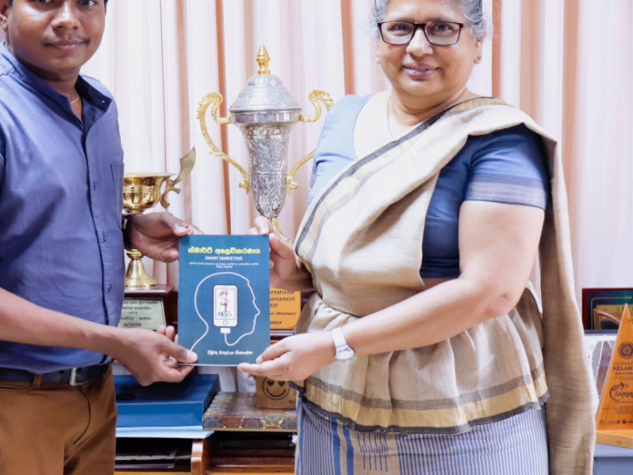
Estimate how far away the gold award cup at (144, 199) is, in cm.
227.1
